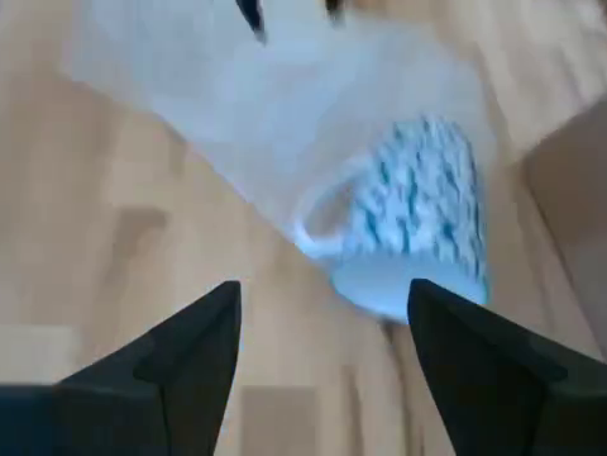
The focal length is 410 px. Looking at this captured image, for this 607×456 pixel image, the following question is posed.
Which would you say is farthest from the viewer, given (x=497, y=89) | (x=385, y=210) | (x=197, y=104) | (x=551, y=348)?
(x=497, y=89)

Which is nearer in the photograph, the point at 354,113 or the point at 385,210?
the point at 385,210

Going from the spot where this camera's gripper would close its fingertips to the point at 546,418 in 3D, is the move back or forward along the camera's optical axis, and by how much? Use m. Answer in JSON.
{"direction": "back", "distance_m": 0.051}

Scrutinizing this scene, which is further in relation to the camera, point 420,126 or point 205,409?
point 420,126

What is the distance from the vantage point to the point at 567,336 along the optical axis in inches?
11.68

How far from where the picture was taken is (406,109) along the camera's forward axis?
349 mm

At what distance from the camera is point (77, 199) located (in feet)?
0.790

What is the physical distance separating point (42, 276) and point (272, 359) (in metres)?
0.134

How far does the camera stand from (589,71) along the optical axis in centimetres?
44.8

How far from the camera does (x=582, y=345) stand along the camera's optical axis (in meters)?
0.297

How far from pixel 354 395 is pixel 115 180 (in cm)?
19.4

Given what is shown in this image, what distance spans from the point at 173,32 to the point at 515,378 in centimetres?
33.4

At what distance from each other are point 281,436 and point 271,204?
0.140 m

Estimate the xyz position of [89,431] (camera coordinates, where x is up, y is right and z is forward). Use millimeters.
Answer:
(-19, -20, 37)

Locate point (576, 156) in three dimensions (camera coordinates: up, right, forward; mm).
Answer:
(52, 198, 301)

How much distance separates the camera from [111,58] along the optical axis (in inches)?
11.40

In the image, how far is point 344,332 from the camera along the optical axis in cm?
25.2

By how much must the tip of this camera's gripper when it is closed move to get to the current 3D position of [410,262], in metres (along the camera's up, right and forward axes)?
(0.001, 0.047, 0.103)

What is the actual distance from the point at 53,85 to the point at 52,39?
0.135ft

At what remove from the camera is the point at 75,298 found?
0.218 meters

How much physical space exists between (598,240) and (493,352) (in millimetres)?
288

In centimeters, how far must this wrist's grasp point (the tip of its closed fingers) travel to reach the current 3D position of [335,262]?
13.6

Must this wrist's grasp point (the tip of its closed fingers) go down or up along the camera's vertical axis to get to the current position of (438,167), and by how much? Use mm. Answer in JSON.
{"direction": "up", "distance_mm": 52}

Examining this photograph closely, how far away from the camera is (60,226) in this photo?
0.232m

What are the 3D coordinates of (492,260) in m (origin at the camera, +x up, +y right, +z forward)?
(-0.024, 0.140, 0.307)

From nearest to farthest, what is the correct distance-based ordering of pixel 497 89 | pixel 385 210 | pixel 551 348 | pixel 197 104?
1. pixel 551 348
2. pixel 385 210
3. pixel 197 104
4. pixel 497 89

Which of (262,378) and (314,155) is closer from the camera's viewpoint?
(262,378)
